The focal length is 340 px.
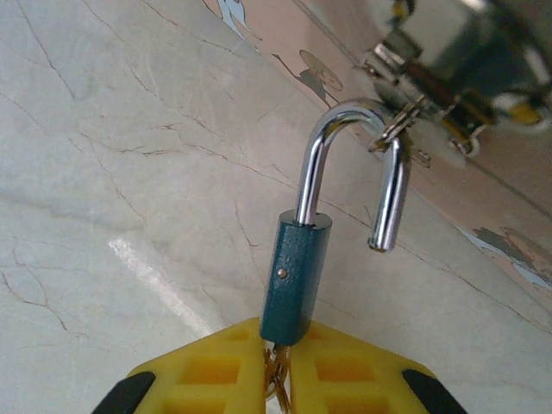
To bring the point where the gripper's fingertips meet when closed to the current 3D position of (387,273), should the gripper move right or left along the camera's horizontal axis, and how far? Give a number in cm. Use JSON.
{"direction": "right", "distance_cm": 3.5}

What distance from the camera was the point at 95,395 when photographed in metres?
0.120

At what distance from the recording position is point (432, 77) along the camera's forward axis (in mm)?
44

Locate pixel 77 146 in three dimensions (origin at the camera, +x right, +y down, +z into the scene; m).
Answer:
(-0.070, -0.022, 0.121)

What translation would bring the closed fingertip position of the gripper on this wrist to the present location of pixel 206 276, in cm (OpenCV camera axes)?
(-2.4, -1.2, 2.2)

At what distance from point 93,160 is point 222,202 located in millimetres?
50

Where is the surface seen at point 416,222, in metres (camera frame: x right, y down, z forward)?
(0.045, 0.004, 0.105)

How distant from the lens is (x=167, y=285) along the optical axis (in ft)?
0.382

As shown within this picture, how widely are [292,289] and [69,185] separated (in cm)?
9.7

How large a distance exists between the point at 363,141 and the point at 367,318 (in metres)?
0.056

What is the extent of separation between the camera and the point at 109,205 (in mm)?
119

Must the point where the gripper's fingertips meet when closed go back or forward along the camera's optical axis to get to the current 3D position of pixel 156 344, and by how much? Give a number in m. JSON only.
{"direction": "forward", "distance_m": 0.024}

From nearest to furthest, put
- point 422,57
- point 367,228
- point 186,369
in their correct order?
point 422,57, point 186,369, point 367,228

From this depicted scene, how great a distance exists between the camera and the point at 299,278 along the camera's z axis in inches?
2.69

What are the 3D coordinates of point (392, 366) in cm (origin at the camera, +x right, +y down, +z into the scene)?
(2.3, 3.1, 6.5)

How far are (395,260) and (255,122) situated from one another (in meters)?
0.063

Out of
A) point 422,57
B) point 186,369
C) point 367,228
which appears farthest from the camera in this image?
point 367,228

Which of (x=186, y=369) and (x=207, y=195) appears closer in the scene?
(x=186, y=369)

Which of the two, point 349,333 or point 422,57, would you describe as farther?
point 349,333

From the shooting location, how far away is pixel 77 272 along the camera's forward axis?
12.1cm

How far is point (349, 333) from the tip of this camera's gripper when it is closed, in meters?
0.028

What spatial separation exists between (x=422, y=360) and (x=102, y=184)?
12.2 cm

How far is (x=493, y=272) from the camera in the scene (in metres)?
0.101

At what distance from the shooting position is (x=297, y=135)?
0.110m

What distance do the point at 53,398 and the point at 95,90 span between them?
113mm

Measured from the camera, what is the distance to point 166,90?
116 millimetres
